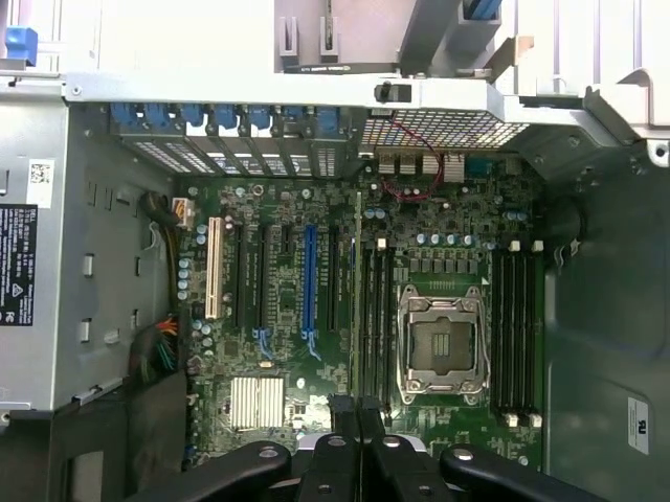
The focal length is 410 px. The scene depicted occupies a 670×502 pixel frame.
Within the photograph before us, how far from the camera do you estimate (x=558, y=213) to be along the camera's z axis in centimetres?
34.0

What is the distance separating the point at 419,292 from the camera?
360 millimetres

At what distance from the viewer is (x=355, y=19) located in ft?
1.255

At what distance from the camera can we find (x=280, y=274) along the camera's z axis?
36.1 centimetres

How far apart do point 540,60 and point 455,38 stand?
9.2 cm

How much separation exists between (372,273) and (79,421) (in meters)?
0.233

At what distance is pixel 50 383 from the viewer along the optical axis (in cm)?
21.3

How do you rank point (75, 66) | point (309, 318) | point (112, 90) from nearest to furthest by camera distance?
point (112, 90) → point (309, 318) → point (75, 66)

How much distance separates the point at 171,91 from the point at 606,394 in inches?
12.90

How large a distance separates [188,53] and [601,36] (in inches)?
15.57

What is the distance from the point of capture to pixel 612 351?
0.876 feet

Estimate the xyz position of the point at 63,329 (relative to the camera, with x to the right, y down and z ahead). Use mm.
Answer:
(-145, 40, 219)

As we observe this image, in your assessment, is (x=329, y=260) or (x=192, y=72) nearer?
(x=192, y=72)

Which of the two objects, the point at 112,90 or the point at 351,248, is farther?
the point at 351,248

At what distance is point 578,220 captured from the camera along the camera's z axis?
1.022ft

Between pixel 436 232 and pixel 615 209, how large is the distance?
135 millimetres

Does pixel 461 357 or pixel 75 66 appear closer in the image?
pixel 461 357

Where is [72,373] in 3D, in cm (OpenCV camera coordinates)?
(-14.6, 6.6, 22.8)

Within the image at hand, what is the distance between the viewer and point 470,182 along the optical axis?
365 mm

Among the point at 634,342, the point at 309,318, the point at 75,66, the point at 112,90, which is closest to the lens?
the point at 112,90

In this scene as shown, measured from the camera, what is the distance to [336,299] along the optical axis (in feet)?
1.169

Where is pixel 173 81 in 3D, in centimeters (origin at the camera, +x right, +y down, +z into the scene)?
(-8.4, -9.1, 21.3)

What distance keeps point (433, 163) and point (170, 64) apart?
0.262m
